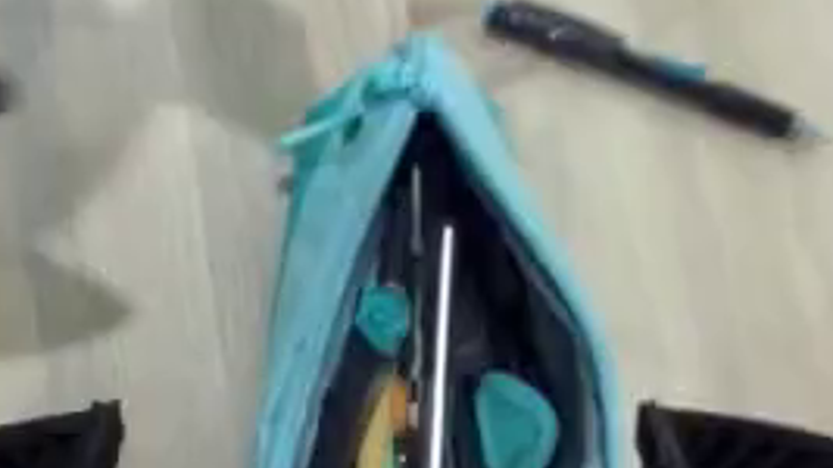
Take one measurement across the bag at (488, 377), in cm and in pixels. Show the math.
True size ≈ 10.3 cm
Edges: (266, 377), (613, 377)
Size in pixels = 613 − 266 = 347 px
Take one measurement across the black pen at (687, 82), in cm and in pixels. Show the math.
True size ≈ 14.4 cm
Edges: (491, 9), (819, 132)
Size in pixels = √((819 − 491)² + (132 − 9)²) = 350 px
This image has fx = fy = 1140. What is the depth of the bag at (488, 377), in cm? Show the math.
Distance = focal length × true size ÷ size in pixels = 1140 × 10.3 ÷ 347 = 33.8 cm
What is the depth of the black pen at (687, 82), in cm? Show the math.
Distance = focal length × true size ÷ size in pixels = 1140 × 14.4 ÷ 350 = 46.9 cm
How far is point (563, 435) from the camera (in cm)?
37.6
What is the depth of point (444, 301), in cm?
39.8
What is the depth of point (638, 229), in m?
0.451
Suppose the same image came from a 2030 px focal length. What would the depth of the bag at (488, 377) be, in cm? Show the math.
Distance = focal length × true size ÷ size in pixels = 2030 × 10.3 ÷ 347 = 60.3 cm
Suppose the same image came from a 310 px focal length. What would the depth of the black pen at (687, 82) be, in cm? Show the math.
Distance = focal length × true size ÷ size in pixels = 310 × 14.4 ÷ 350 = 12.8 cm
